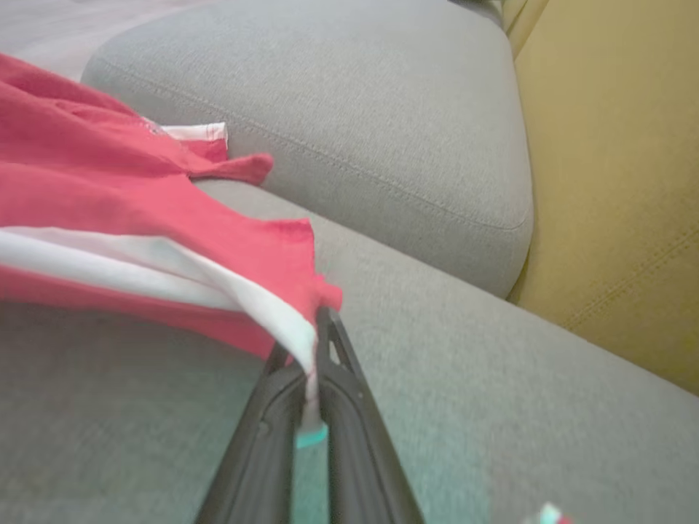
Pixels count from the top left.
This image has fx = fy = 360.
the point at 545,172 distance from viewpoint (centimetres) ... 49.2
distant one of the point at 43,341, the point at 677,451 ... point at 677,451
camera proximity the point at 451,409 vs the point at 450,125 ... point at 451,409
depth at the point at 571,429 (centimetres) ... 17.9
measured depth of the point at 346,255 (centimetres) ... 22.3
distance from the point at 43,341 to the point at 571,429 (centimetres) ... 23.7
